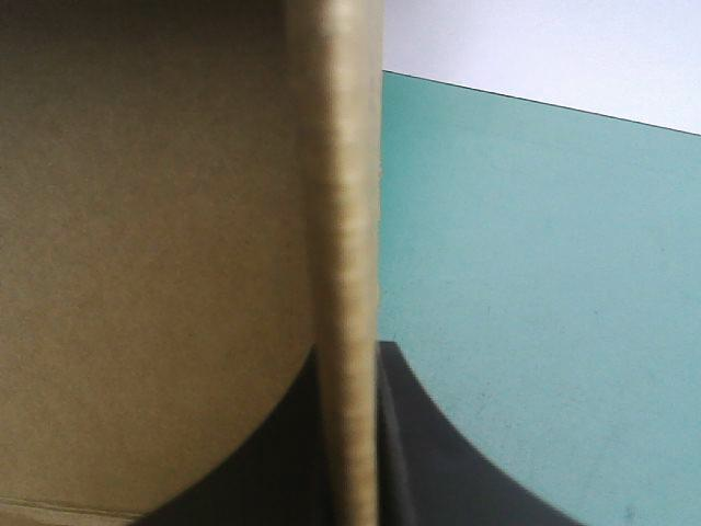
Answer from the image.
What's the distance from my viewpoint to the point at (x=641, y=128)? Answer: From the lens, the point at (x=641, y=128) is about 53.5 cm away.
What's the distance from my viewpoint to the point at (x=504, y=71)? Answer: From the lens, the point at (x=504, y=71) is about 55.3 cm away.
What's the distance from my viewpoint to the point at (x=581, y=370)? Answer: From the lens, the point at (x=581, y=370) is about 42.4 cm away.
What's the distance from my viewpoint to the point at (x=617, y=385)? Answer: From the lens, the point at (x=617, y=385) is about 41.8 cm away.
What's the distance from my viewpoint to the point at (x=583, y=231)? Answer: From the lens, the point at (x=583, y=231) is about 48.2 cm away.
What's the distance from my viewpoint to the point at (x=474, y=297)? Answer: From the lens, the point at (x=474, y=297) is about 45.6 cm away.
